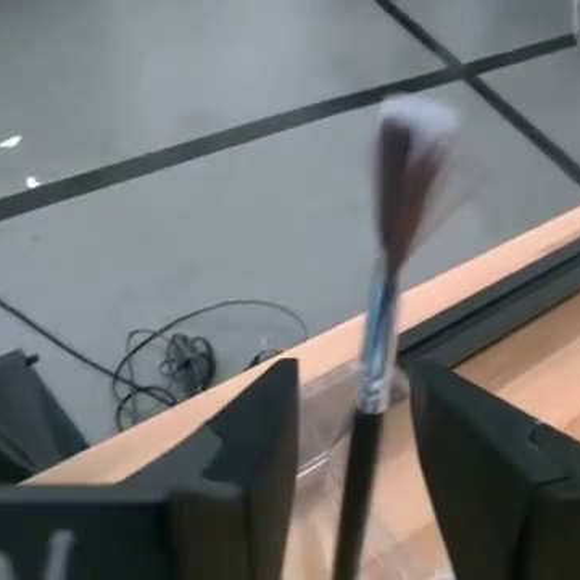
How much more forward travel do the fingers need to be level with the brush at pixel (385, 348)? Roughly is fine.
Approx. 1cm

